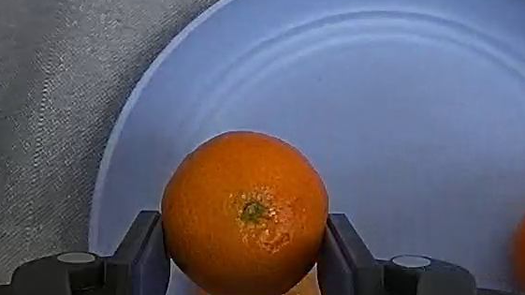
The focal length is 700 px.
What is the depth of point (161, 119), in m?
0.21
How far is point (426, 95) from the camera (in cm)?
23.1
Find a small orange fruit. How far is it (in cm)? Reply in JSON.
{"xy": [243, 205], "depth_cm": 13.2}
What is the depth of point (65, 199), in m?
0.21
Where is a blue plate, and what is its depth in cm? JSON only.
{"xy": [441, 95], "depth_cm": 23.1}
